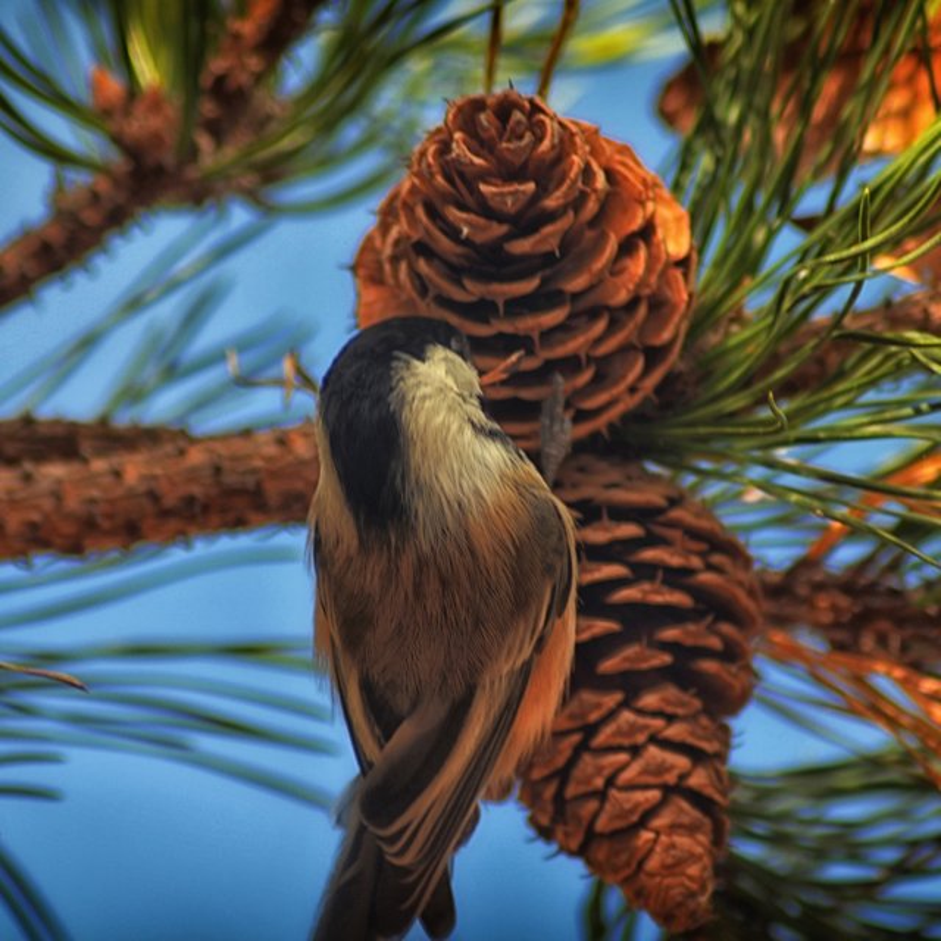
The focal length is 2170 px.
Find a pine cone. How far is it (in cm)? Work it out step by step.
Position in the image: (649, 690)
Edges: (644, 906), (653, 478)
Span in pixels = √((653 - 644)² + (906 - 478)²) = 428 px
Actual span ≈ 6.7 cm
Depth = focal length × actual span / span in pixels = 2170 × 6.7 / 428 = 34.0 cm
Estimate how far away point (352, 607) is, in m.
0.332
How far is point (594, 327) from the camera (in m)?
0.338
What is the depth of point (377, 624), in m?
0.330
